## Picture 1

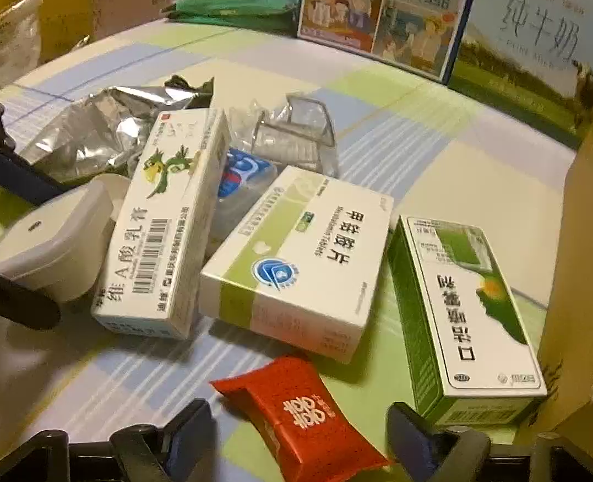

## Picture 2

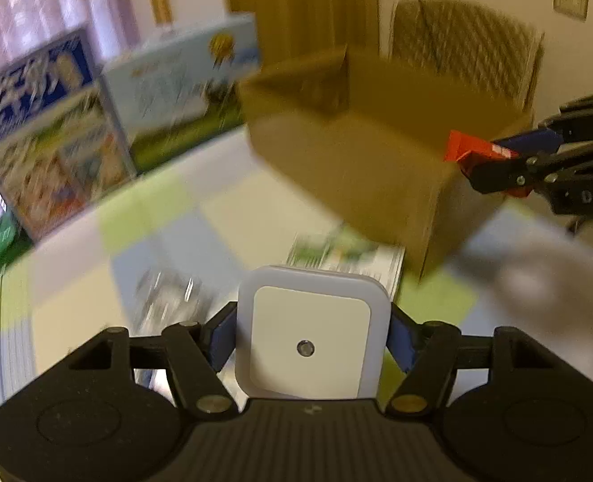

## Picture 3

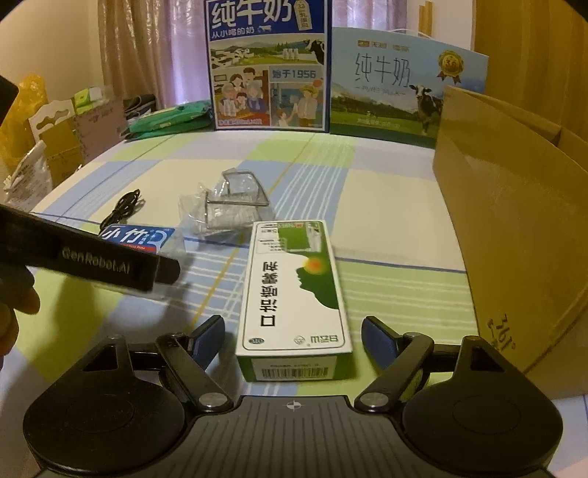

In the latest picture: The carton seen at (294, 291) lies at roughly 13.4 centimetres from the camera.
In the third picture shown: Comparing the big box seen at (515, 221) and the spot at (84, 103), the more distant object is the spot at (84, 103).
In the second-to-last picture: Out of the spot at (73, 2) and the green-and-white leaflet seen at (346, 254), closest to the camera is the green-and-white leaflet seen at (346, 254).
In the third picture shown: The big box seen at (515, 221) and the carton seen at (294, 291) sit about 13.5 centimetres from each other.
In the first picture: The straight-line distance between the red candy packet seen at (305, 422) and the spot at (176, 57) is 45.1 centimetres.
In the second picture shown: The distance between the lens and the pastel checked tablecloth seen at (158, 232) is 41.6 centimetres.
